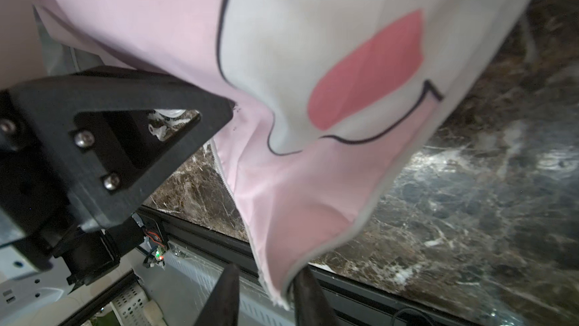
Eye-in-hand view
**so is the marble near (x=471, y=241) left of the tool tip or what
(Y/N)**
N

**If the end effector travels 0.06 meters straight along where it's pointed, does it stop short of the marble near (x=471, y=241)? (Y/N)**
N

